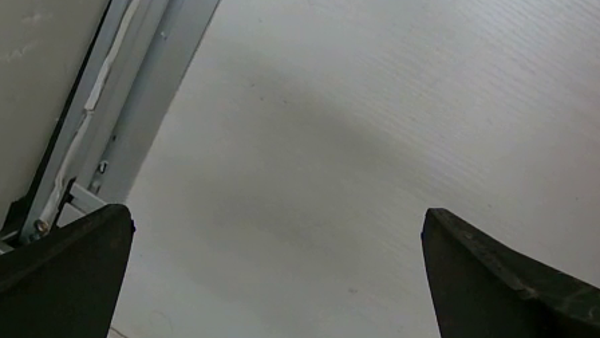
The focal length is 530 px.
Input: how much further does the gripper need to advance to be level with the aluminium rail at (162, 34)
I need it in millimeters. A rough figure will do.
Output: 190 millimeters
Input: Tell me which way, left or right, the TCP should go for the aluminium rail at (162, 34).
Output: left
